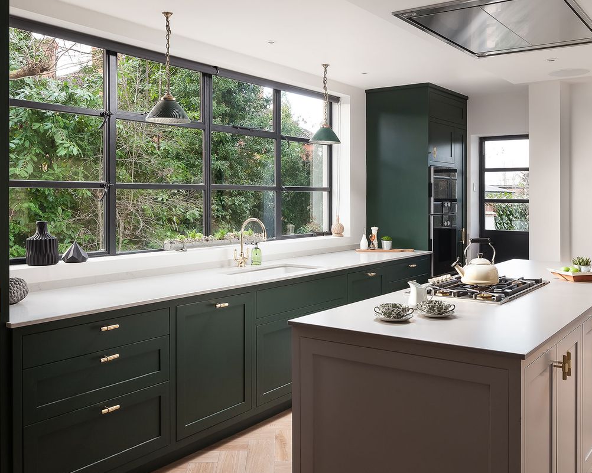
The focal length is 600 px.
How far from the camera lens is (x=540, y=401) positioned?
2.08m

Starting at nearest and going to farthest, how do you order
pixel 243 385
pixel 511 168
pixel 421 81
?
pixel 243 385, pixel 421 81, pixel 511 168

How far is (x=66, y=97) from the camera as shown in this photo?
12.1 feet

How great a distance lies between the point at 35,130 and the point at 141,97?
0.83m

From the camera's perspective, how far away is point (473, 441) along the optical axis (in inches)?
77.9

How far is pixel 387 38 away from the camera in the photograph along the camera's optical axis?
4.24 metres

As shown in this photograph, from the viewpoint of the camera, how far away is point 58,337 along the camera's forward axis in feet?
8.60

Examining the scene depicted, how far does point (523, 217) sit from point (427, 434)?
5.30 meters

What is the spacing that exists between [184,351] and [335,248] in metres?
2.82

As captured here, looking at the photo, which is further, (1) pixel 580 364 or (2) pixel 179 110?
(2) pixel 179 110

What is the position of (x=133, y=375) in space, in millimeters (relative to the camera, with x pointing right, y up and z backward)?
(-795, -682, -2963)

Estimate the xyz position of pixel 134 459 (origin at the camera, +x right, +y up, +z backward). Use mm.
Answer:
(-792, -1093, -2966)

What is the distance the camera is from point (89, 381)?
2.76 m

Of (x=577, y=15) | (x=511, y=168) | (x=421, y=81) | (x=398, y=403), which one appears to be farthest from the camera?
(x=511, y=168)

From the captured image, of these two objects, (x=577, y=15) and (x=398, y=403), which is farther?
(x=577, y=15)

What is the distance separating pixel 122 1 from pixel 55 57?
1.81ft

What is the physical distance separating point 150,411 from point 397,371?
4.86 feet

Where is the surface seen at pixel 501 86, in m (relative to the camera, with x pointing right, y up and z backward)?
(2.10, 1.53, -6.12)

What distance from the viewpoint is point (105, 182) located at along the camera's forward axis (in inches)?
153

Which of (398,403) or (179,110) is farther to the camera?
(179,110)

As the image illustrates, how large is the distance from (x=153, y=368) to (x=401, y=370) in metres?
1.44

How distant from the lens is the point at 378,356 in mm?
2186

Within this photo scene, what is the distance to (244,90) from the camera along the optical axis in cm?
495
